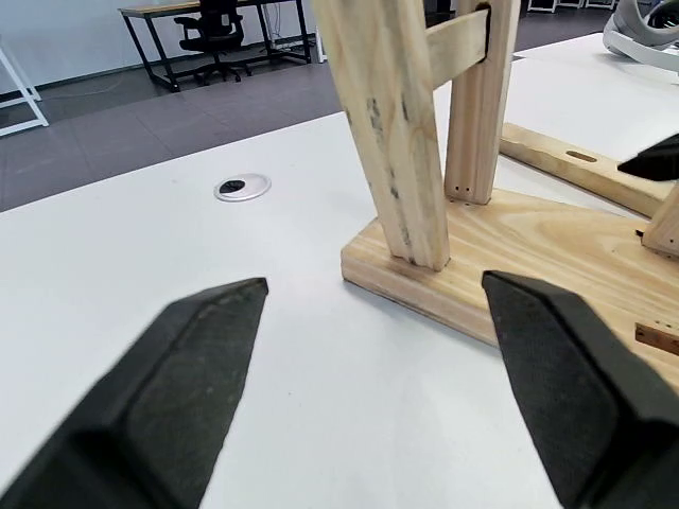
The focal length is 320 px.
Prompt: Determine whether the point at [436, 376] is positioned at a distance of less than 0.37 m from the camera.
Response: Yes

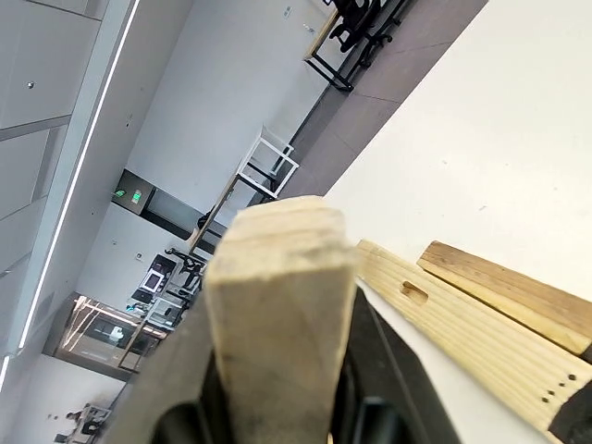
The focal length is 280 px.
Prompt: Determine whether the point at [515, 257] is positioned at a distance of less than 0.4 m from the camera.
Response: Yes

